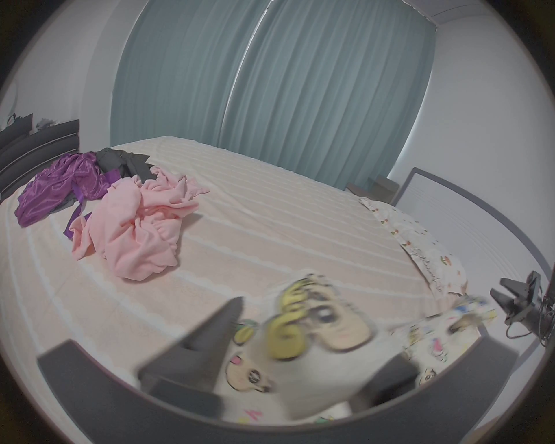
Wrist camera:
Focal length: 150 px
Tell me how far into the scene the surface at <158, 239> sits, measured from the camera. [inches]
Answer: about 6.5 inches
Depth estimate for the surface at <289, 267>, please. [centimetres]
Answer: about 27.4 centimetres
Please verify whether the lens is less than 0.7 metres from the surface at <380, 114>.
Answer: no
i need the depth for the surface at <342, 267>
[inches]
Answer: about 12.6 inches
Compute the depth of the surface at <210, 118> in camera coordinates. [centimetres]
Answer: about 109.8 centimetres
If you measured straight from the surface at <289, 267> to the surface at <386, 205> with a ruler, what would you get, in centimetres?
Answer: about 81.3 centimetres
